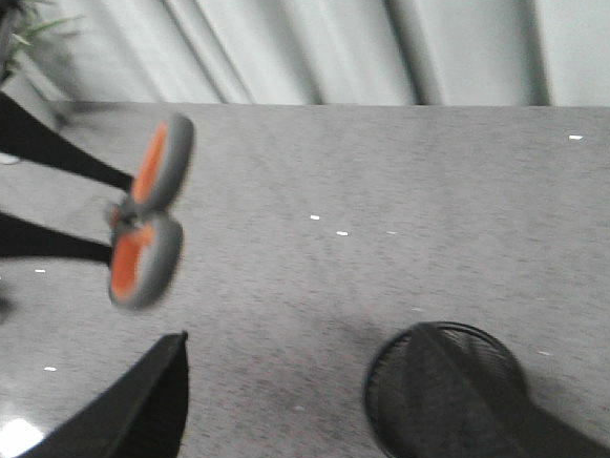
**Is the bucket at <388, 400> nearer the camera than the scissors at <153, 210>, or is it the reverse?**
the scissors

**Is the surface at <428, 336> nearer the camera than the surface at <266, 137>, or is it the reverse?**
the surface at <428, 336>

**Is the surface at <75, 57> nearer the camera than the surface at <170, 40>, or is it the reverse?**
the surface at <170, 40>

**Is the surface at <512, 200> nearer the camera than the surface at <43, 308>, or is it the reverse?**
the surface at <512, 200>

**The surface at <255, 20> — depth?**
0.672 metres

